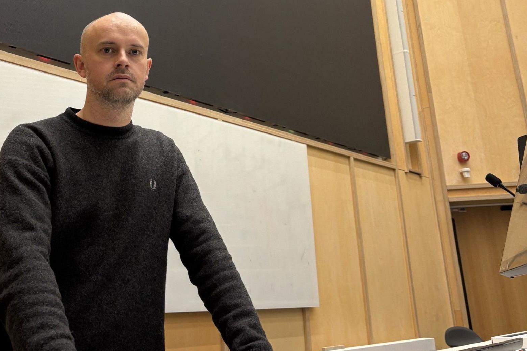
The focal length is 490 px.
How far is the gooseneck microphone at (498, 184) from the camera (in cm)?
143.0
